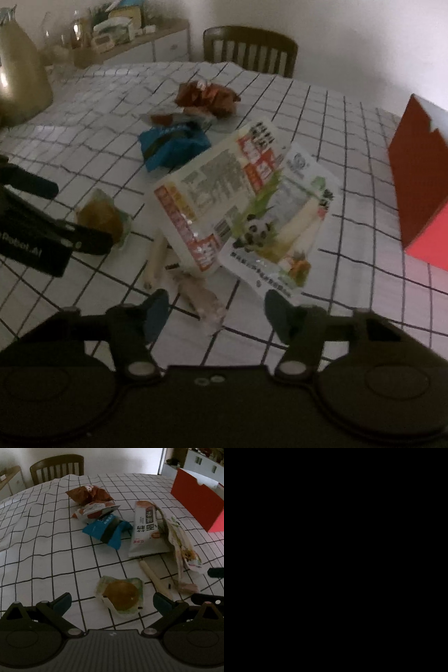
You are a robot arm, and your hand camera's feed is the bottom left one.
**Tell me the distance from the camera to the red box at (200, 505).
[A] 40.1 centimetres [B] 27.5 centimetres**
[B]

**What's the distance to the spot at (210, 581) from the camera position?
[A] 19.8 centimetres [B] 11.6 centimetres**
[A]

**Camera-to-checked cloth at (45, 544) range?
[A] 7.8 centimetres [B] 22.4 centimetres [C] 37.9 centimetres [D] 13.2 centimetres**
[B]

**Is the pale stick at (153, 579) nearer than 46 centimetres to the camera or not?
[A] Yes [B] No**
[A]

**Say which is more distant from the camera: the round amber snack at (121, 596) or the spot at (219, 582).
[A] the round amber snack at (121, 596) [B] the spot at (219, 582)**
[B]

